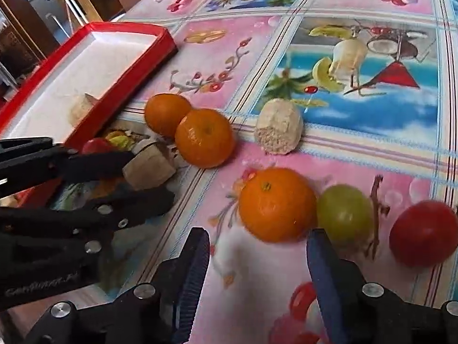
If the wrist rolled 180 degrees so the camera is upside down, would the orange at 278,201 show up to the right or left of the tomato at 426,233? right
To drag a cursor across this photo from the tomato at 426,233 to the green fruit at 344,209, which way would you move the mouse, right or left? left
